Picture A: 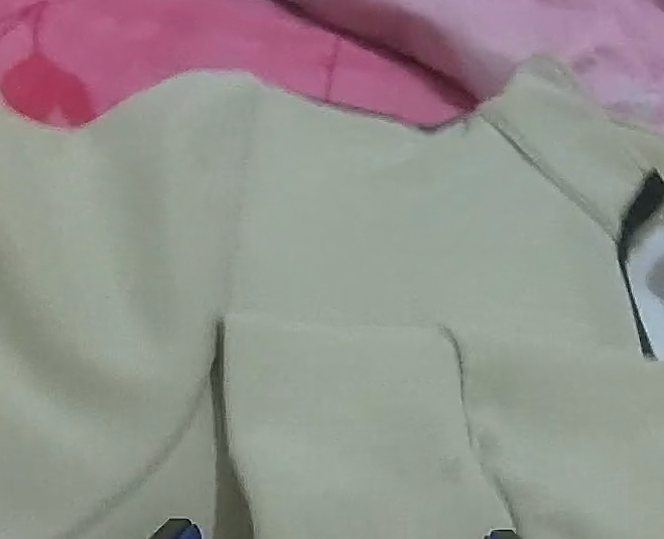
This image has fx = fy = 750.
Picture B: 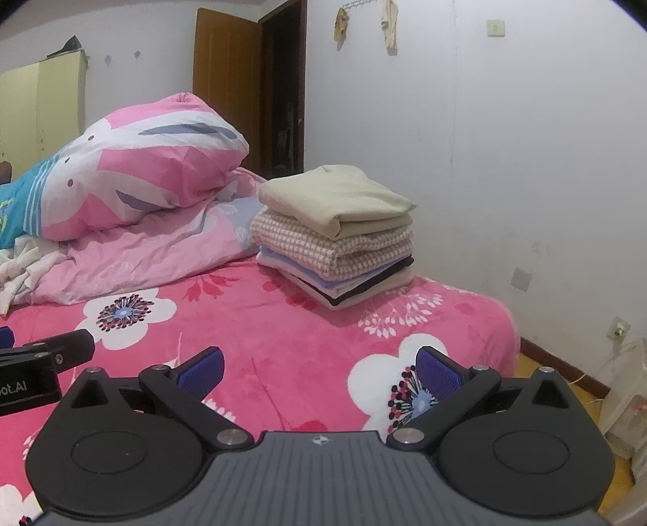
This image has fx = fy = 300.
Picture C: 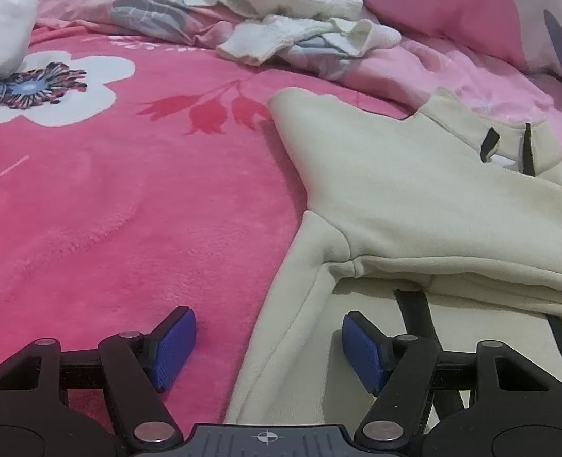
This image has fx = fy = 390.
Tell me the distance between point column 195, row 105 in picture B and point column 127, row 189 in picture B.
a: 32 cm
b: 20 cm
a
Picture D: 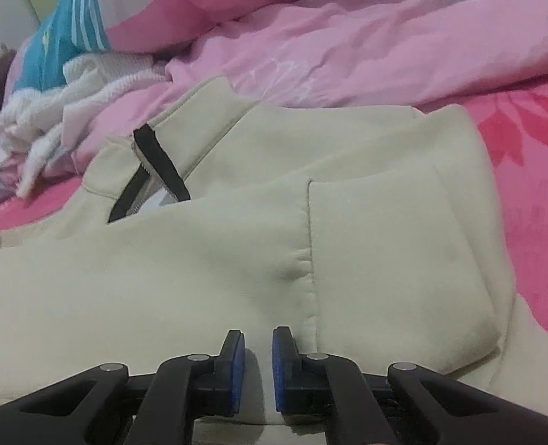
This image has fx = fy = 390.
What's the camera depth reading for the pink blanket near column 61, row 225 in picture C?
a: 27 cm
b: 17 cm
b
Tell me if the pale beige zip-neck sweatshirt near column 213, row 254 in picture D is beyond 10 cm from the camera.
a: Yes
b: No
a
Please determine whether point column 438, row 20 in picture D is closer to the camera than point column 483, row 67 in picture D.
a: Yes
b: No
b
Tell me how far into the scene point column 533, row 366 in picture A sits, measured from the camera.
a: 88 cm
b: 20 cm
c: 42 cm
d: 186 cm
b
